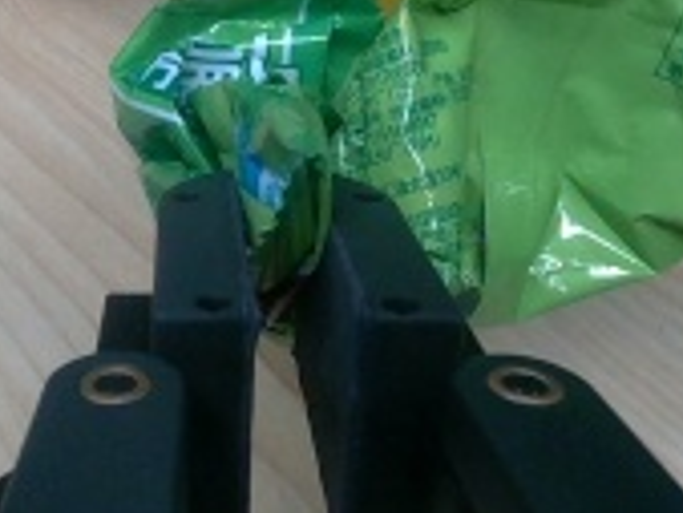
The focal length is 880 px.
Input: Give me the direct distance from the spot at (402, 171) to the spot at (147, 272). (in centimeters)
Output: 8.8 centimeters
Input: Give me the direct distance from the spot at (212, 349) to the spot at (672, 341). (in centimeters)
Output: 16.0 centimeters
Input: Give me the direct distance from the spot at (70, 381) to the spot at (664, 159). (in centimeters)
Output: 9.2 centimeters
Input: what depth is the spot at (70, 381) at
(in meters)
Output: 0.070 meters
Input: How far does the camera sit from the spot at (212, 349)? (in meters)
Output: 0.076 meters
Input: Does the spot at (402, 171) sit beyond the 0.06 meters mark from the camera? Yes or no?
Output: yes
